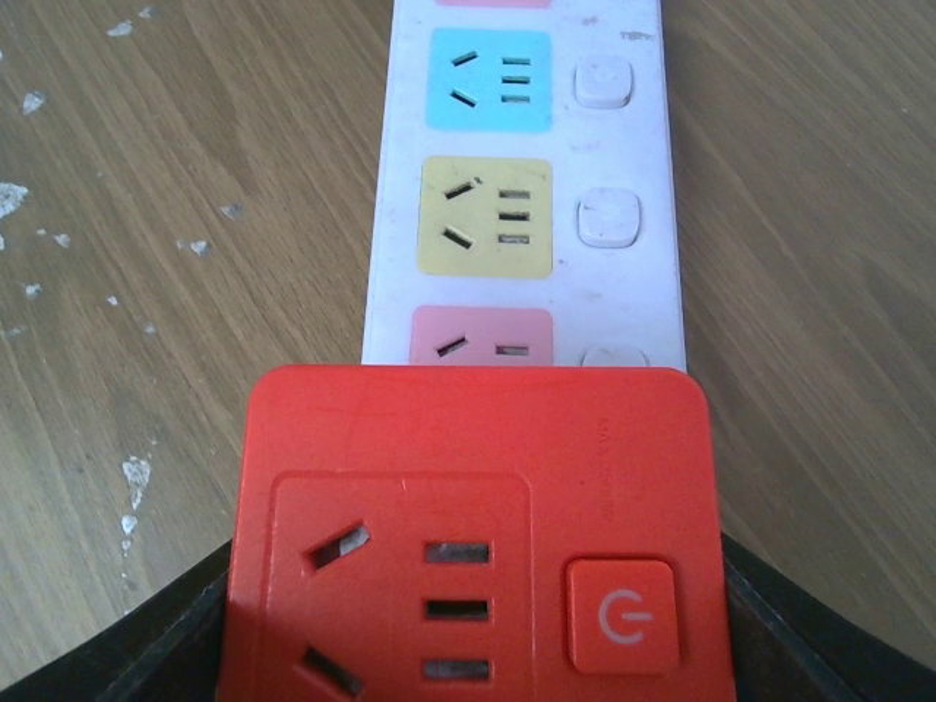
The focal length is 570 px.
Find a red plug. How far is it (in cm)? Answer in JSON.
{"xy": [459, 534], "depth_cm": 6.8}
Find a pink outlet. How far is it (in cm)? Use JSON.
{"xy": [449, 335], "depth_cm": 13.4}
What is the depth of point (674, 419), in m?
0.072
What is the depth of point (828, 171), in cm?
18.5
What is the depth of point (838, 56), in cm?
19.7
